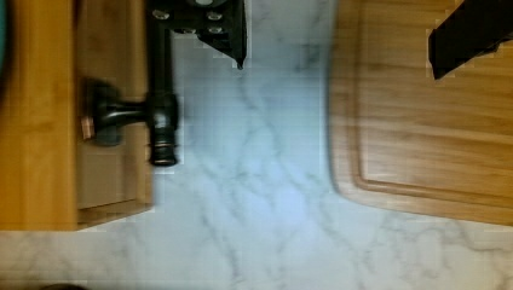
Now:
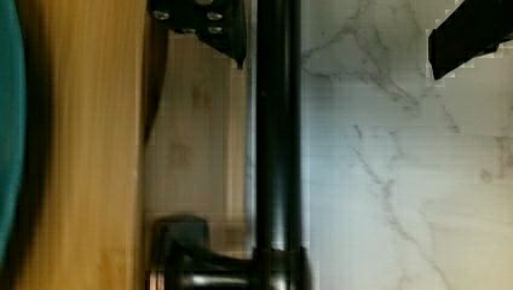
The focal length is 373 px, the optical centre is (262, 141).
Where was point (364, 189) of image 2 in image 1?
[226, 79]
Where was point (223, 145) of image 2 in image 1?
[128, 47]
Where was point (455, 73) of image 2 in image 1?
[281, 3]
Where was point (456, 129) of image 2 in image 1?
[280, 39]
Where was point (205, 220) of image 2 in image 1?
[117, 90]
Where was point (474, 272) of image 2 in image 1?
[288, 124]
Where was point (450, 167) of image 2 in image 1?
[276, 63]
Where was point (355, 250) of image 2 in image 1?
[220, 118]
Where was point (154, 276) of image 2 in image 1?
[85, 105]
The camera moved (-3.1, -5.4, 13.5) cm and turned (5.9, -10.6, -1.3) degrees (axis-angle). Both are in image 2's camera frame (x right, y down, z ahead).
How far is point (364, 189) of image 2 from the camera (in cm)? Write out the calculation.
Same point in image 1: (226, 79)
Lens distortion: small
With the camera's turn undone = (226, 79) rotated by (-5.9, 10.6, 1.3) degrees = (296, 118)
Shift in y = 118 - 189 = -71 px
Pixels from centre = 118 - 141 = -23 px
Depth = (focal length * move down - pixels from centre * move ahead) / shift = (373 * (-5.4) - (-23) * 13.5) / (-71) = (-2014.2 - (-310.5)) / (-71) = -1703.7 / (-71) = 24.0 cm
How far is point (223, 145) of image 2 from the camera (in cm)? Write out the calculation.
Same point in image 1: (128, 47)
Lens distortion: small
With the camera's turn undone = (128, 47) rotated by (-5.9, 10.6, 1.3) degrees = (205, 88)
Shift in y = 88 - 145 = -57 px
Pixels from centre = 88 - 141 = -53 px
Depth = (focal length * move down - pixels from centre * move ahead) / shift = (373 * (-5.4) - (-53) * 13.5) / (-57) = (-2014.2 - (-715.5)) / (-57) = -1298.7 / (-57) = 22.8 cm
